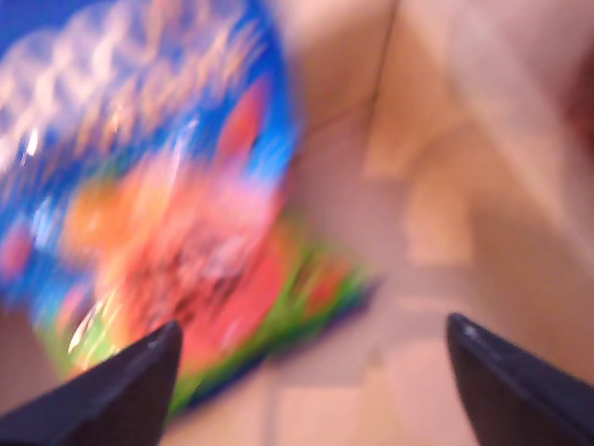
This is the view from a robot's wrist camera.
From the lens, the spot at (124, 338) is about 0.142m away.
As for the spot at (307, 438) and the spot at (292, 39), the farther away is the spot at (307, 438).
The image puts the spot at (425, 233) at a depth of 0.190m.
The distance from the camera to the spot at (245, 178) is 0.136m.
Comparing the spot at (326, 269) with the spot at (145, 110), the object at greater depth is the spot at (326, 269).
